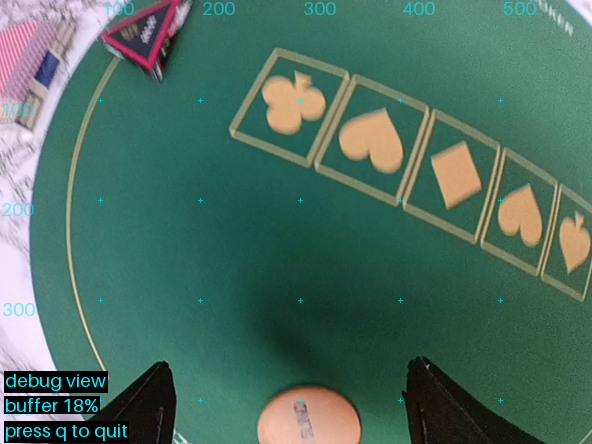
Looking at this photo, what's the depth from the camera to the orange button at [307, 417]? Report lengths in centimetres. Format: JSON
{"result_cm": 12.8}

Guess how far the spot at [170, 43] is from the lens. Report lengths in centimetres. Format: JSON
{"result_cm": 16.5}

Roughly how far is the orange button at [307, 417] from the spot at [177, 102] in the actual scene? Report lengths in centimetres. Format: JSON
{"result_cm": 17.2}

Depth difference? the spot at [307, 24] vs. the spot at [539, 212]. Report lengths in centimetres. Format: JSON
{"result_cm": 2.4}

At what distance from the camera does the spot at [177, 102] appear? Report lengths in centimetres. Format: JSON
{"result_cm": 15.8}

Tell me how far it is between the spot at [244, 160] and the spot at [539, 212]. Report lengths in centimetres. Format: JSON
{"result_cm": 16.1}

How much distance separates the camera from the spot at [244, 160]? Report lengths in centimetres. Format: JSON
{"result_cm": 15.0}

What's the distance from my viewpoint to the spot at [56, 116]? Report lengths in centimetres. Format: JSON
{"result_cm": 16.5}

